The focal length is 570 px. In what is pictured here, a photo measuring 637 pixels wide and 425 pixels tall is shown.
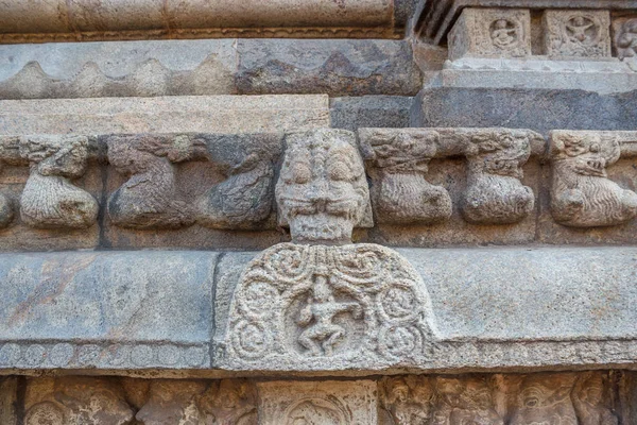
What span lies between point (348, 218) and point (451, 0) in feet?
4.34

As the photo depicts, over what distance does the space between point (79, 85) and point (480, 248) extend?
204cm

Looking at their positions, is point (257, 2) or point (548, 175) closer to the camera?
point (548, 175)

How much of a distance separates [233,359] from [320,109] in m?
1.25

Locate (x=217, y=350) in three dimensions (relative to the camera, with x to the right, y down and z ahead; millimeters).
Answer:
(-305, 414, 1707)

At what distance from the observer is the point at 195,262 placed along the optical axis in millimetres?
1905

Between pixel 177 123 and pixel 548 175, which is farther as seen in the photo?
pixel 177 123

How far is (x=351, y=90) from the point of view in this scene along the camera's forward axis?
9.18ft

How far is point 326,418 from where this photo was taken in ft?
6.08

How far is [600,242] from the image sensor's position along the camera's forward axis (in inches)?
82.1

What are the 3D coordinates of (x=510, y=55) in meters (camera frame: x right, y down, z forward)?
(0.86, -0.70, 2.54)

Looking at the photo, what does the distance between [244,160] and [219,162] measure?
0.10m

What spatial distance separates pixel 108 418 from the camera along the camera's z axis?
6.45ft

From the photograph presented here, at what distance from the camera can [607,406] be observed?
2012mm

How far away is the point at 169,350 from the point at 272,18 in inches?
72.5

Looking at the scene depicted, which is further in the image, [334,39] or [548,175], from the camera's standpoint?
[334,39]

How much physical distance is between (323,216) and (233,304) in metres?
0.40

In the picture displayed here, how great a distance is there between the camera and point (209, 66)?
9.15ft

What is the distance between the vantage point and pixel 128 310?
1824 millimetres

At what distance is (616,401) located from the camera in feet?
6.60

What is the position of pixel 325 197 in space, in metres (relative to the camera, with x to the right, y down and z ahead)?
(0.02, -0.05, 1.81)
